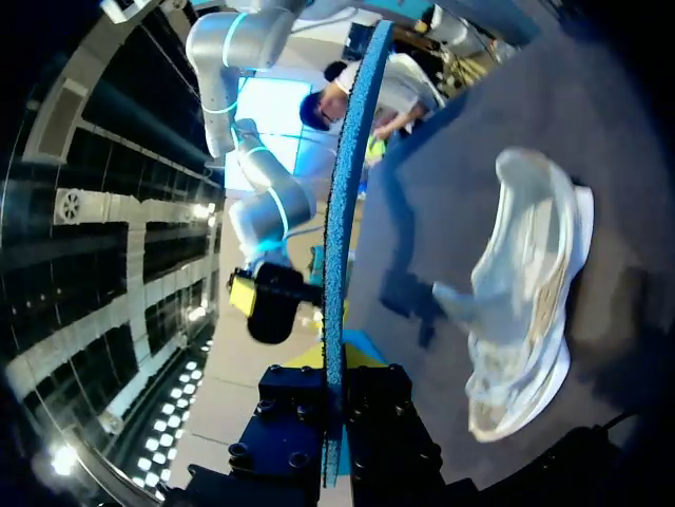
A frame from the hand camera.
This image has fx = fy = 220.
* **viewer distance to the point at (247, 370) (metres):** 2.2
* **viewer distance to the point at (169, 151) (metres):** 3.7
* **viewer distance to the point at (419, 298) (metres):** 0.4
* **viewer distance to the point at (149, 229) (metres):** 3.7
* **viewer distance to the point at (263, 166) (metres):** 0.5
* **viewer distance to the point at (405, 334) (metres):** 0.5
